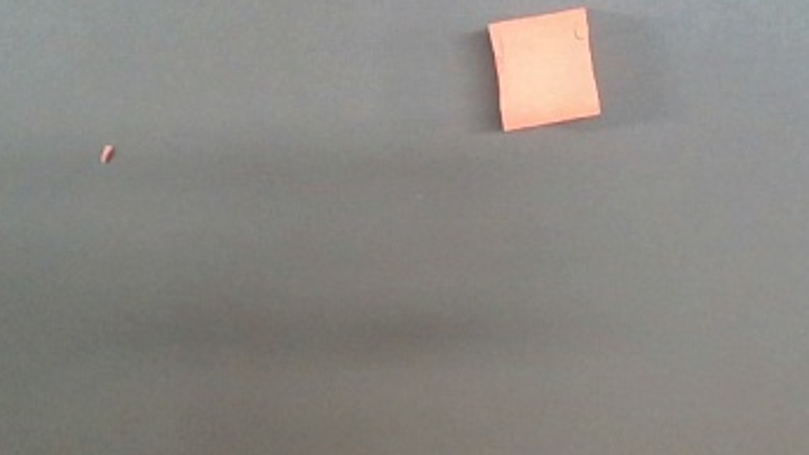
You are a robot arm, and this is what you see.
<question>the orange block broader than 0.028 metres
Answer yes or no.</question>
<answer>Yes.</answer>
